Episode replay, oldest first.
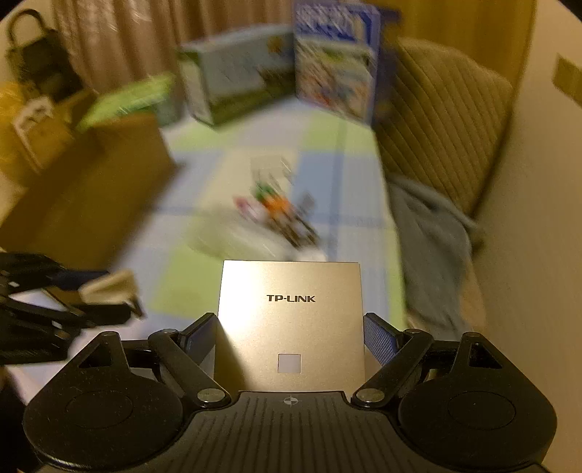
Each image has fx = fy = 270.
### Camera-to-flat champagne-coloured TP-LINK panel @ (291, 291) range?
0.145m

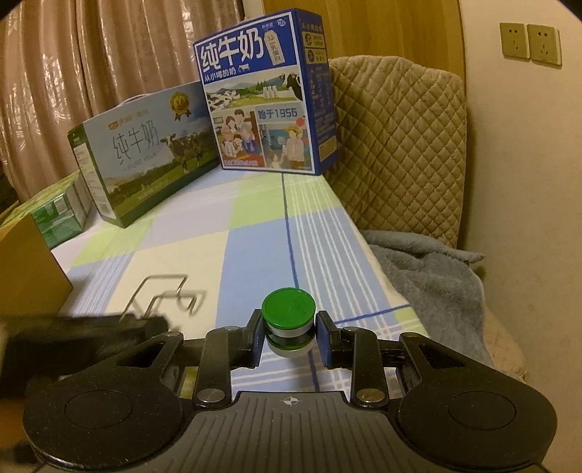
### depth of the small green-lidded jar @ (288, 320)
0.127m

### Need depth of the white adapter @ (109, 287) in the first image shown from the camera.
0.174m

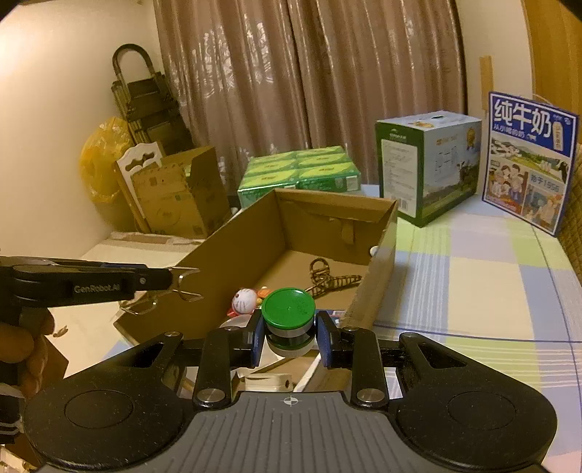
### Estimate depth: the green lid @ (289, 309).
0.132m

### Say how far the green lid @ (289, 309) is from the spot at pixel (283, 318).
0.006m

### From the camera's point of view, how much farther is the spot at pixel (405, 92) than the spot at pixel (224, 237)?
0.749m

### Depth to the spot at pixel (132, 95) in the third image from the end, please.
0.575m

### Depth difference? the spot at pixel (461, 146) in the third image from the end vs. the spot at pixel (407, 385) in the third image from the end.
0.550m

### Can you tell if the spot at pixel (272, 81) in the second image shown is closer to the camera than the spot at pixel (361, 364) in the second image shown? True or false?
false

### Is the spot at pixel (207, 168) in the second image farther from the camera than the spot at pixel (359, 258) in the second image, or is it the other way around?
the spot at pixel (207, 168) in the second image

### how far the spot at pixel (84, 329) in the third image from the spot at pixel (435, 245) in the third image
1.160m

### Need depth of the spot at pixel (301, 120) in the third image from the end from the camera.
0.580m

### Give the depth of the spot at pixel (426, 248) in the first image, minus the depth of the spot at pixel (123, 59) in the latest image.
-0.592m

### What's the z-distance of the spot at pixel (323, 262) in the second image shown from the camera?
0.270m

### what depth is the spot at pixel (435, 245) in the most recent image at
0.460m

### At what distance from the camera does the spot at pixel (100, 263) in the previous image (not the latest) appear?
0.336m

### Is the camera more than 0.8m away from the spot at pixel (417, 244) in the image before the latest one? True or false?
false

